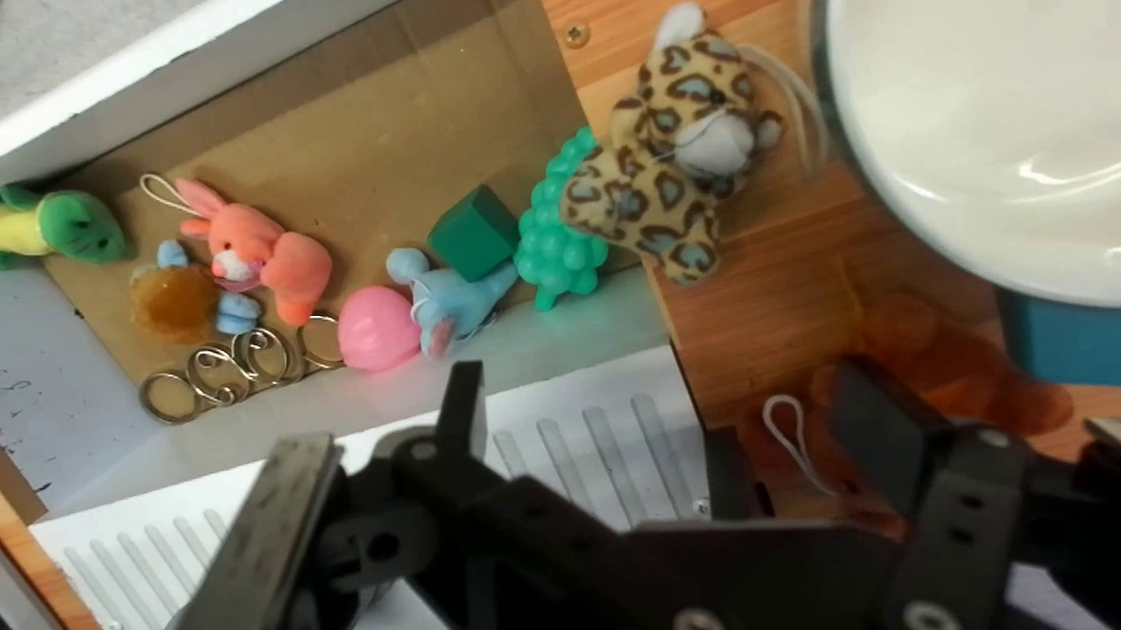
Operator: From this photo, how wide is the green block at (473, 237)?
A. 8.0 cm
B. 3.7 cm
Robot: B. 3.7 cm
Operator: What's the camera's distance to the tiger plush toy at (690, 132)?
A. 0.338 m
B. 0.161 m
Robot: B. 0.161 m
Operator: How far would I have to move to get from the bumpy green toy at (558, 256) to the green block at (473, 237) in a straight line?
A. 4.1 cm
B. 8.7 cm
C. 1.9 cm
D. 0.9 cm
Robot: A. 4.1 cm
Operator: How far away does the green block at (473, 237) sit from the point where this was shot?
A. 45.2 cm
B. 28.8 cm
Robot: B. 28.8 cm
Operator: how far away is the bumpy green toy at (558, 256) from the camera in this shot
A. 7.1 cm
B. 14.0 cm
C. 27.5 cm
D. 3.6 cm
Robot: C. 27.5 cm
